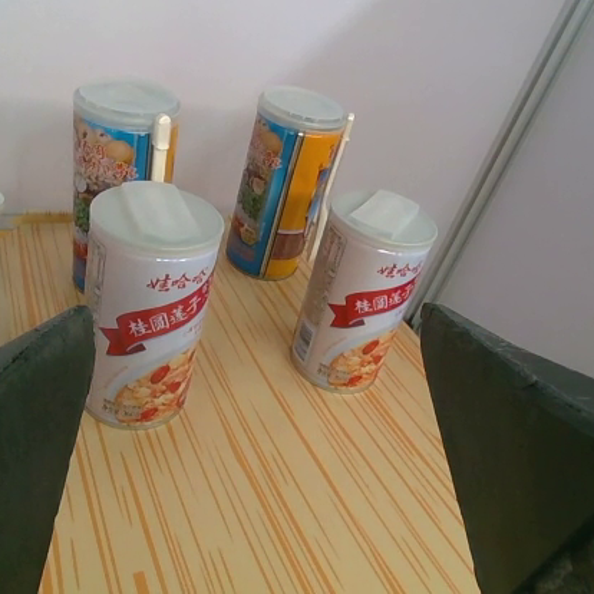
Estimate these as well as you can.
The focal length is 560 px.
If the white lid at 152,217 were moved halfway toward the white-red can at 376,243, would it then be right of the white-red can at 376,243 in the camera's view?
No.
In a horizontally flipped copy of this photo, which side would the white-red can at 376,243 be on compared with the white lid at 152,217, left or right?
Left.
